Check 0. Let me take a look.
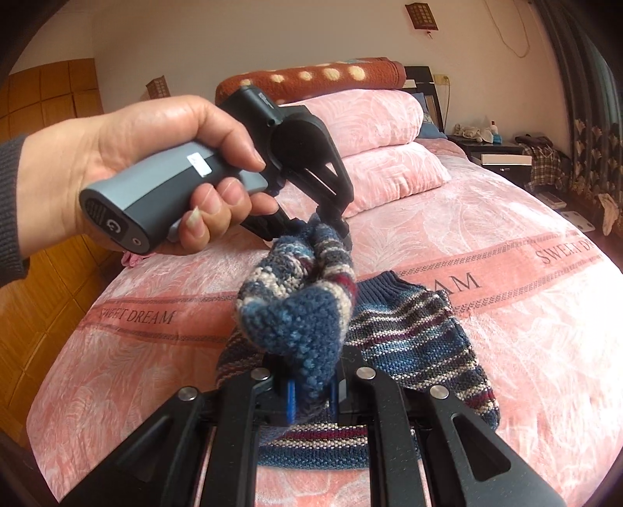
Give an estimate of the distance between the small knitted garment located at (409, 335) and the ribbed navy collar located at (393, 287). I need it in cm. about 10.3 centimeters
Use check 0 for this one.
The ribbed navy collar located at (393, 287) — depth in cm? about 35.6 centimeters
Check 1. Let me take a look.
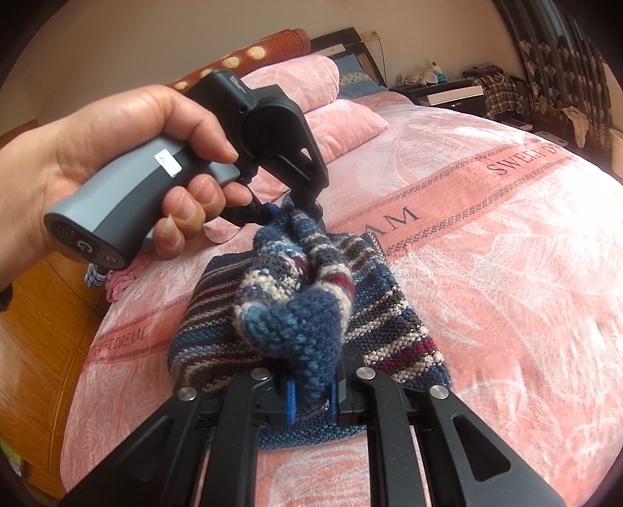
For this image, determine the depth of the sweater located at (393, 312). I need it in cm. about 18.7 centimeters
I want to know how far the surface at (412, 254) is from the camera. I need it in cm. about 26.7 centimeters
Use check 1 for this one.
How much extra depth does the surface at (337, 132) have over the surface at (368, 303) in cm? about 35.1 centimeters
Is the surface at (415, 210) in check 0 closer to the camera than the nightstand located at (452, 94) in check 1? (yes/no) yes
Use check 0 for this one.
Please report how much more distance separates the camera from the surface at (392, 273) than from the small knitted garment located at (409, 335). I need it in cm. about 13.1 centimeters
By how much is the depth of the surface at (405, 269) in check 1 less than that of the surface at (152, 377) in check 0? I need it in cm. 7.0 centimeters
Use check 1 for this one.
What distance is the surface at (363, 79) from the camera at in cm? about 109.8 centimeters
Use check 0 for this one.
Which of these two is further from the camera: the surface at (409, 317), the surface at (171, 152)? the surface at (409, 317)
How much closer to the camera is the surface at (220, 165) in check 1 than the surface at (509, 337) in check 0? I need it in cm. 9.2 centimeters
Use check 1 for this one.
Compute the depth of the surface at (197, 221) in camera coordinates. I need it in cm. about 10.5 centimeters
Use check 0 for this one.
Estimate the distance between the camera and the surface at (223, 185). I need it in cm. about 11.9 centimeters
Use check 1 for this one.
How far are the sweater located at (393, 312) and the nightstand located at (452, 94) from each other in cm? about 147.9 centimeters
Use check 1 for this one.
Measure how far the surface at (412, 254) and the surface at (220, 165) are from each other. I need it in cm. about 22.7 centimeters
